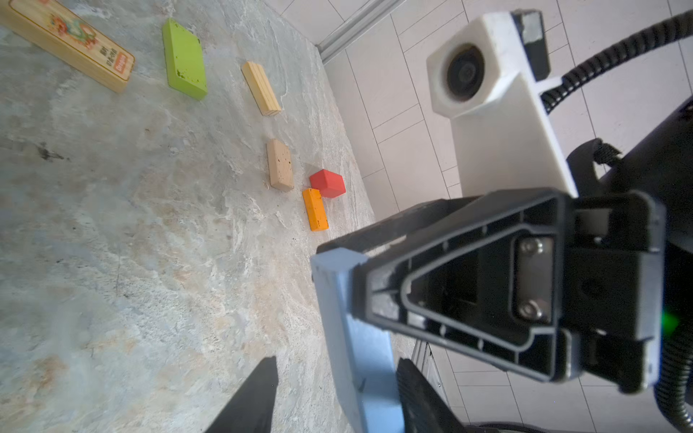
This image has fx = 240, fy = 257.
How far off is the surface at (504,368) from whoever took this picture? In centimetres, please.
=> 8.4 cm
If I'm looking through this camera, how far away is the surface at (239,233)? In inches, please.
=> 9.7 in
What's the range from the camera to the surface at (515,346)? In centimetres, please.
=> 8.3 cm
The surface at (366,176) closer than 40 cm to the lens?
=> nope
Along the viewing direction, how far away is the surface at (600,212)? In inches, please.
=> 3.4 in
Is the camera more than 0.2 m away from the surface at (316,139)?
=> yep
